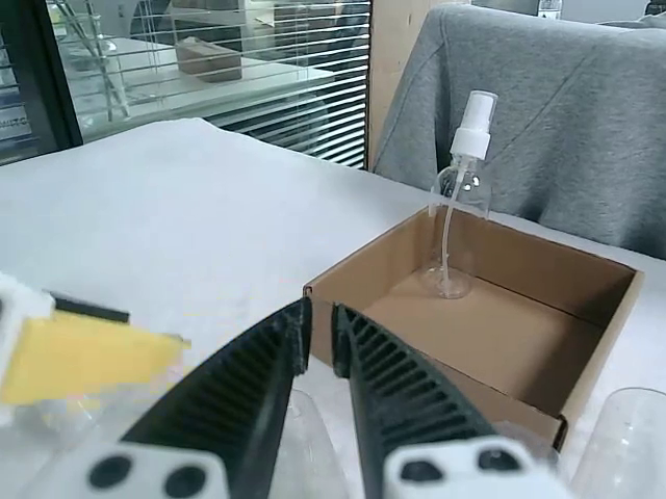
Determine the additional camera distance of the spot at (434, 75) over the spot at (552, 450). Answer: 28.9 centimetres.
Determine the additional camera distance of the spot at (532, 320) over the spot at (44, 419). Answer: 8.9 centimetres.
Determine the additional camera distance of the spot at (606, 188) over the spot at (523, 345). Answer: 10.6 centimetres.
Checking: how far is the spot at (493, 80) from my camera right now? Answer: 45.3 centimetres.
how far between the spot at (552, 450) and the spot at (523, 345) Answer: 10.8 centimetres.
